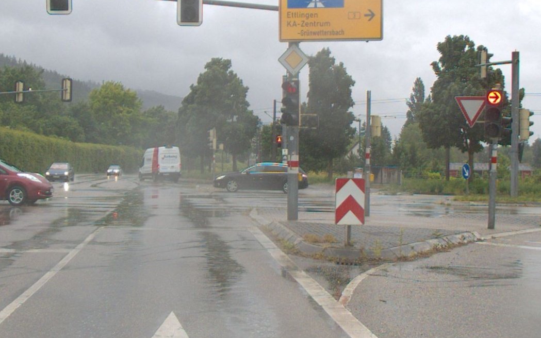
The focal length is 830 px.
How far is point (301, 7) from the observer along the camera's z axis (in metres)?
21.2

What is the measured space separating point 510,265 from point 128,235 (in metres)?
7.15

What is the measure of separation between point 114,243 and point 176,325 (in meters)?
7.16

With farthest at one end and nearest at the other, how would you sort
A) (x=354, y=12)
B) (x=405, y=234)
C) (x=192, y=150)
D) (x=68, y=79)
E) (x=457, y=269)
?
(x=192, y=150) → (x=68, y=79) → (x=354, y=12) → (x=405, y=234) → (x=457, y=269)

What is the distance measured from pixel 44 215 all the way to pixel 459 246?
10.8 metres

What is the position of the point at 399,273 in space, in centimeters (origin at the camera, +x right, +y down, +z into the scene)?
(182, 141, 1204)

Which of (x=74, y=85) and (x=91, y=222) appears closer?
(x=91, y=222)

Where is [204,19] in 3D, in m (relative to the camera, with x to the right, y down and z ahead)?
(-1.68, -3.61, 20.98)

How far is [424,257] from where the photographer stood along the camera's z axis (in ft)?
46.8

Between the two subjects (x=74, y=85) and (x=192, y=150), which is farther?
(x=192, y=150)

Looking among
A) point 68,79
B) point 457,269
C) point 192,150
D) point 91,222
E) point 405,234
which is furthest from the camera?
point 192,150

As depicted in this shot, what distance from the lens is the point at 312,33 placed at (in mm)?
21215

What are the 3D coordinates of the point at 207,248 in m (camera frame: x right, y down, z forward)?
(-1.08, 1.30, 14.31)

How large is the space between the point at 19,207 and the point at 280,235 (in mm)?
13083

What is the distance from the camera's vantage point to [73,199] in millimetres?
30023

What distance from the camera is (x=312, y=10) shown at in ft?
69.6

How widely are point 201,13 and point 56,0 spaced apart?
3665mm

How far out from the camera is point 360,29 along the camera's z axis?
21163mm

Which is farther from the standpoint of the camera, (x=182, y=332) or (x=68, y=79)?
(x=68, y=79)

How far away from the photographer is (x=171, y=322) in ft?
25.7

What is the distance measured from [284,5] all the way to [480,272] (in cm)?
1074

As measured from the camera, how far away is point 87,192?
37524 millimetres

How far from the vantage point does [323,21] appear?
21.2 metres
